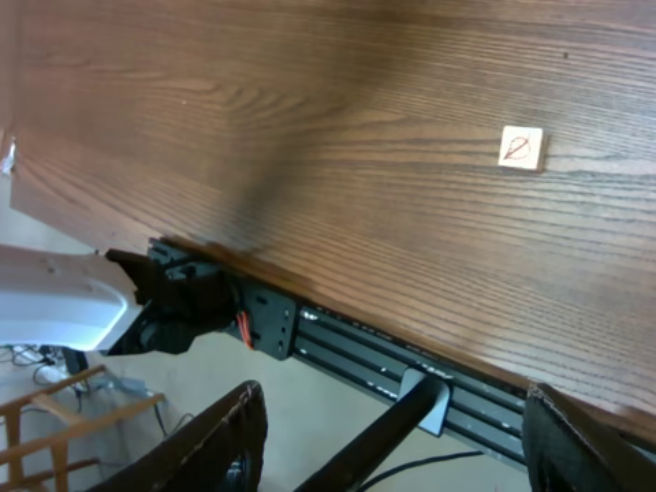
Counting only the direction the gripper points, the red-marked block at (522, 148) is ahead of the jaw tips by 26.6 cm.
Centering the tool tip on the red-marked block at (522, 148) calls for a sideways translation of 9.7 cm to the right.
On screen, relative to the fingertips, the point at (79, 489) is lower.
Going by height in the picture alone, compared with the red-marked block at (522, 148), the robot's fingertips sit lower.
